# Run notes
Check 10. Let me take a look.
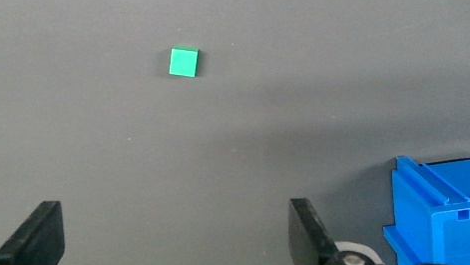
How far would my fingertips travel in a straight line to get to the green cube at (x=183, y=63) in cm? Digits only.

38.2

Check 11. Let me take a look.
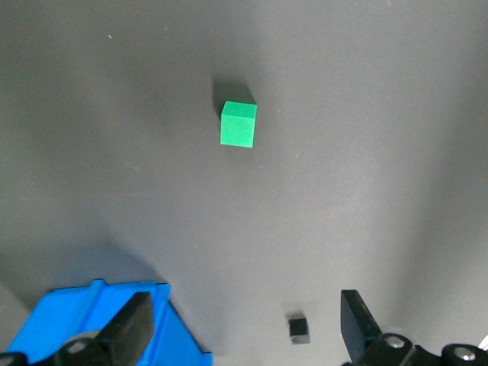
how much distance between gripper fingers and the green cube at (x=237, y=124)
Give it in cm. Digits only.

21.7

